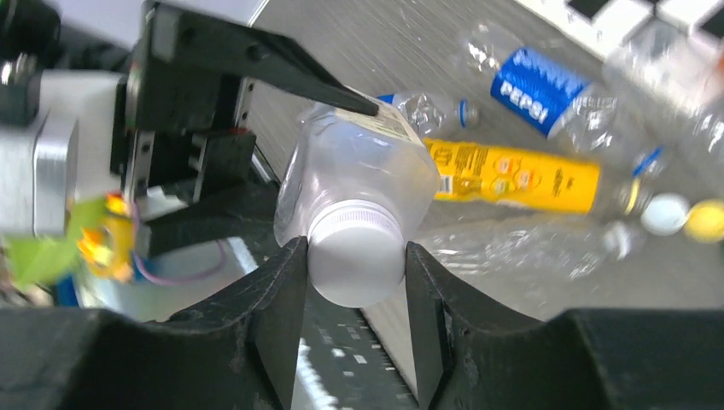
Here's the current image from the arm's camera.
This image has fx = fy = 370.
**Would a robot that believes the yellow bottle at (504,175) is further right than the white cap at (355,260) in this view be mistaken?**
no

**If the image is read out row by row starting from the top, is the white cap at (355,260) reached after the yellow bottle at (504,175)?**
yes

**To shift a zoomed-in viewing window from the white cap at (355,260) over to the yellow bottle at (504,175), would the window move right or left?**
right

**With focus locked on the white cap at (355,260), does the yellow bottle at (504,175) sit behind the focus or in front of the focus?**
behind the focus

